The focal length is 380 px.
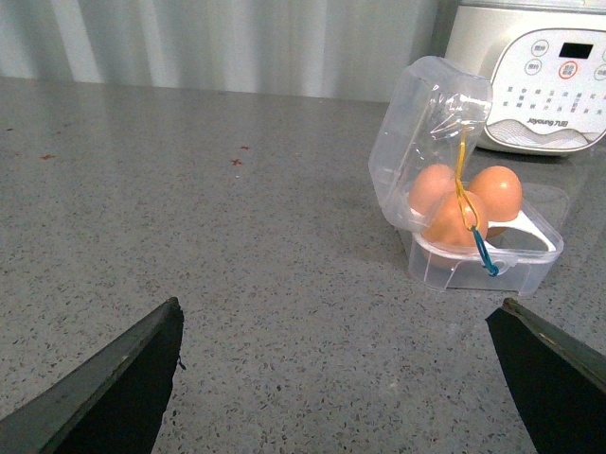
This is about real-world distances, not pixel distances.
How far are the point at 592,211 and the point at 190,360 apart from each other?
0.41 metres

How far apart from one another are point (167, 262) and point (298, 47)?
0.56 meters

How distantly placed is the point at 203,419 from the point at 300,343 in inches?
2.58

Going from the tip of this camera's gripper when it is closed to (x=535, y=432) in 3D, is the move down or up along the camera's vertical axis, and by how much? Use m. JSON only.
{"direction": "down", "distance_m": 0.024}

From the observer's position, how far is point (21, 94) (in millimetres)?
647

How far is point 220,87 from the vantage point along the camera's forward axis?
733mm

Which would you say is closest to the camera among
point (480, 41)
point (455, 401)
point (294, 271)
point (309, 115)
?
point (455, 401)

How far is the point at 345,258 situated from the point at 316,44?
54.2 cm

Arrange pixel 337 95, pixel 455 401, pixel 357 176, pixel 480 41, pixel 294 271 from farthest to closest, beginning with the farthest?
1. pixel 337 95
2. pixel 480 41
3. pixel 357 176
4. pixel 294 271
5. pixel 455 401

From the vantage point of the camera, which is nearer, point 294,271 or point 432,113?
point 432,113

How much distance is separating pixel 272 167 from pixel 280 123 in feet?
0.58

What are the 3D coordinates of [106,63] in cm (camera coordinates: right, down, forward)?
(-37.4, -32.2, 71.4)

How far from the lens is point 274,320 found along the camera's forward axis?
231 millimetres

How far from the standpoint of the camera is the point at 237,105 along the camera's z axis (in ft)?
2.16

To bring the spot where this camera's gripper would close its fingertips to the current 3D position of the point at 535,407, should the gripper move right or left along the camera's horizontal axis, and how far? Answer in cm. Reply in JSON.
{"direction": "right", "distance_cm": 4.4}

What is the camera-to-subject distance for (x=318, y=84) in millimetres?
724

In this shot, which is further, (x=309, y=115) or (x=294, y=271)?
(x=309, y=115)

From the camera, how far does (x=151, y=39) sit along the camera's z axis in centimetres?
69.1

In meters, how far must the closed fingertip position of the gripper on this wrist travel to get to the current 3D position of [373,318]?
0.14

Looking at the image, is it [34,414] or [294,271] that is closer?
[34,414]

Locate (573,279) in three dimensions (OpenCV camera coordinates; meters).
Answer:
(0.205, 0.035, 0.283)

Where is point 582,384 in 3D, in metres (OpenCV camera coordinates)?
(0.054, 0.029, 0.072)

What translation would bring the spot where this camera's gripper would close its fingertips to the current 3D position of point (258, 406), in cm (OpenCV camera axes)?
(-3.0, 6.3, 8.1)

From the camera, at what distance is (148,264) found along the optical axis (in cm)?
26.9

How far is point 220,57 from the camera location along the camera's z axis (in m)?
0.70

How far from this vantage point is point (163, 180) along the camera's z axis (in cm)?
38.7

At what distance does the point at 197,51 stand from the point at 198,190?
1.486 ft
